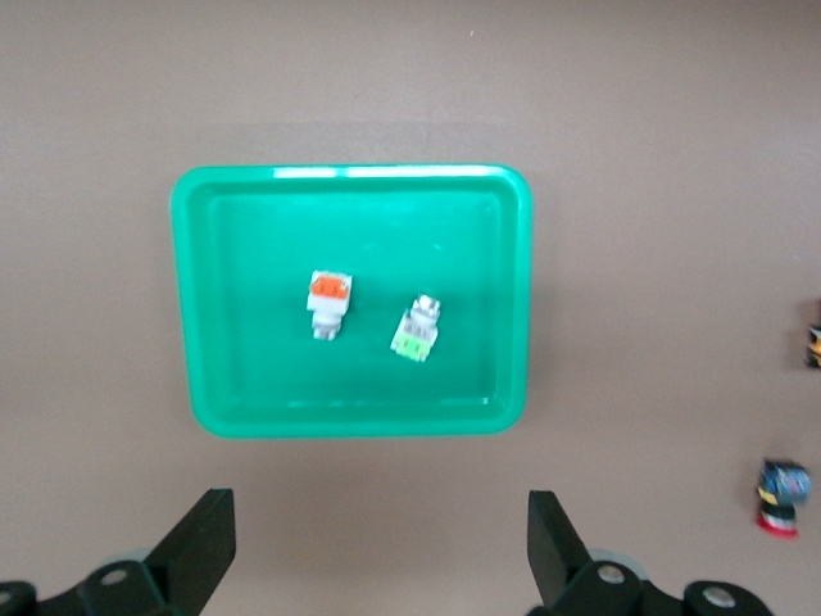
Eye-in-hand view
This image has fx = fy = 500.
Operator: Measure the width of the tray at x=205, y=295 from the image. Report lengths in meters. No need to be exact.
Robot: My estimate is 0.33 meters.
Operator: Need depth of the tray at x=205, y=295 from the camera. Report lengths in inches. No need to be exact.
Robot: About 19 inches from the camera.
